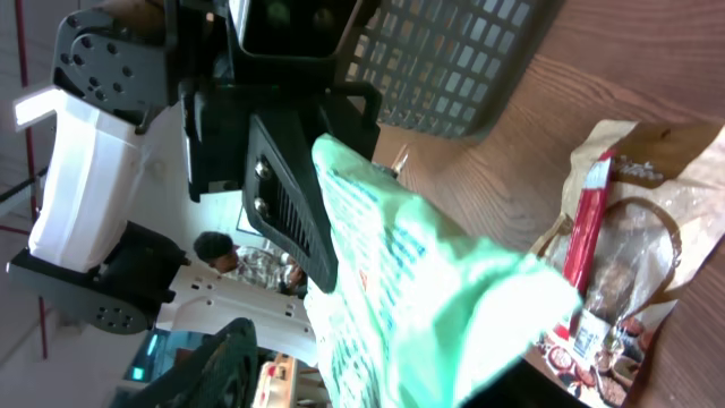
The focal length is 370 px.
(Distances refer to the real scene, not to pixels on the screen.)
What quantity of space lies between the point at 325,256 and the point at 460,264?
7.3 cm

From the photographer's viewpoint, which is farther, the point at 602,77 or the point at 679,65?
the point at 602,77

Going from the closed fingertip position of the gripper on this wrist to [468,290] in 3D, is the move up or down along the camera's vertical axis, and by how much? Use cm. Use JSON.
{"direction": "up", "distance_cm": 2.0}

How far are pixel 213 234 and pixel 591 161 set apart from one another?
2076 mm

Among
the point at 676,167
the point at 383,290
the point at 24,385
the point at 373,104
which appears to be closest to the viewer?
the point at 383,290

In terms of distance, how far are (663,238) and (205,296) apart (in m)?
0.404

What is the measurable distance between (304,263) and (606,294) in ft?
0.813

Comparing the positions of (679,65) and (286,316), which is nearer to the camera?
(679,65)

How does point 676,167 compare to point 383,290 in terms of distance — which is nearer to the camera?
point 383,290

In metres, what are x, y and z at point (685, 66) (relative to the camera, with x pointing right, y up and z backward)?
(0.266, 0.111, -0.297)

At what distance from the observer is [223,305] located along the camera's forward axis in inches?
15.32

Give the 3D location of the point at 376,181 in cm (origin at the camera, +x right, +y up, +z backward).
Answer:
(0.5, 0.5, -10.0)

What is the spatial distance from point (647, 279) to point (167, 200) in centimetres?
453.7

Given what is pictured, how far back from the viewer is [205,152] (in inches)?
6.73

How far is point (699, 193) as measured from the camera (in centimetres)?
24.3

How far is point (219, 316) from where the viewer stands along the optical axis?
0.389m

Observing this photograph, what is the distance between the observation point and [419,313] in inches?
2.59

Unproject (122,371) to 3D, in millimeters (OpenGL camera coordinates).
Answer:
(-2772, -1978, -4262)

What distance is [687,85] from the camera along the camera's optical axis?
291mm

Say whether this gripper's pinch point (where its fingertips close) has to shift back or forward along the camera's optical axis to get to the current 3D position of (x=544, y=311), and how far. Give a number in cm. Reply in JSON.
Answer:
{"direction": "back", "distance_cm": 4.1}

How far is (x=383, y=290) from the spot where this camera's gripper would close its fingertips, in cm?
2.4

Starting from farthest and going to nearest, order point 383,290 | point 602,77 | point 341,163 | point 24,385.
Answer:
1. point 24,385
2. point 602,77
3. point 341,163
4. point 383,290

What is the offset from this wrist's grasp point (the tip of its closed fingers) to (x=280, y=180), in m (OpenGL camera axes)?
(-0.032, 0.043, -0.054)

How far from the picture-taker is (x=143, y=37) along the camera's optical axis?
212 mm

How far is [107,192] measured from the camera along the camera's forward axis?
287mm

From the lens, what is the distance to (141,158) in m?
0.281
